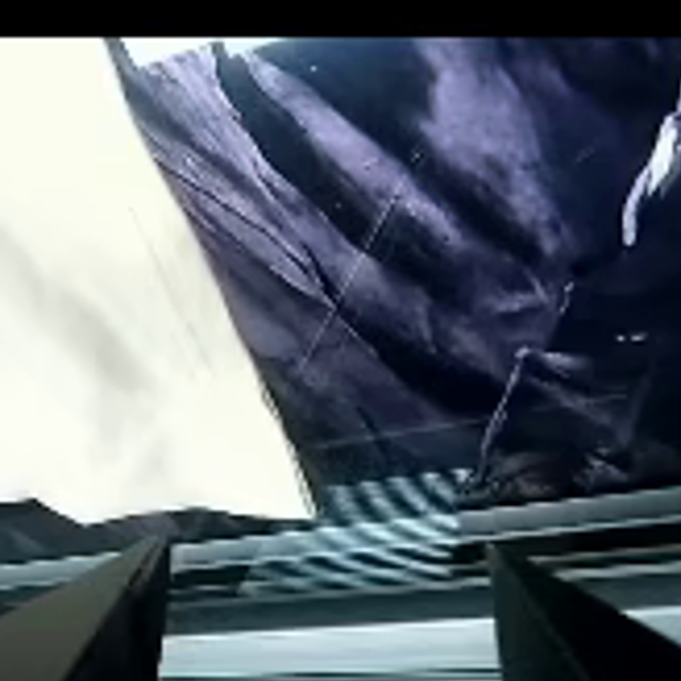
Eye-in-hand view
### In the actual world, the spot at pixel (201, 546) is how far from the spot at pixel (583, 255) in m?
0.177

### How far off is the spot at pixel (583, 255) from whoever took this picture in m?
0.229

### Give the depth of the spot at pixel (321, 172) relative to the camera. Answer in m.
0.236

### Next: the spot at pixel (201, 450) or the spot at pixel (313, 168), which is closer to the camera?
spot at pixel (313, 168)

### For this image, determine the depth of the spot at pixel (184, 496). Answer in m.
0.322

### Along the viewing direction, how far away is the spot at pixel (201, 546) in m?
0.335

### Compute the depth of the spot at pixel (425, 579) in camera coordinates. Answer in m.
0.310

